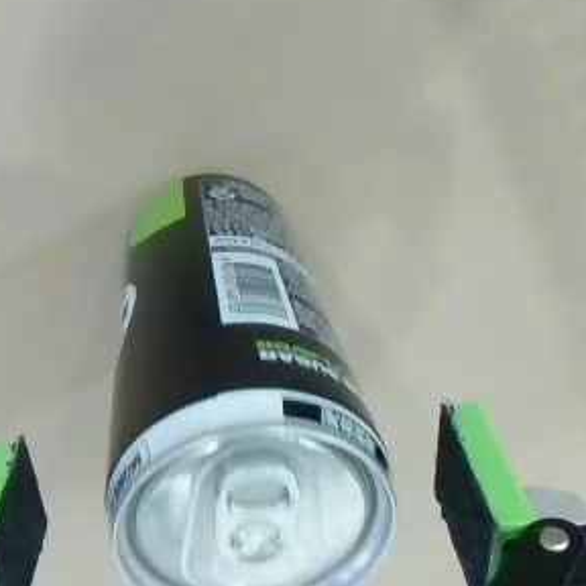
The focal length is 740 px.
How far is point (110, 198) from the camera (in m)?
0.24
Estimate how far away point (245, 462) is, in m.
0.12
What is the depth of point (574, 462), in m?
0.30
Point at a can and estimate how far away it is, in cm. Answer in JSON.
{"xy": [249, 477], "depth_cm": 12.3}
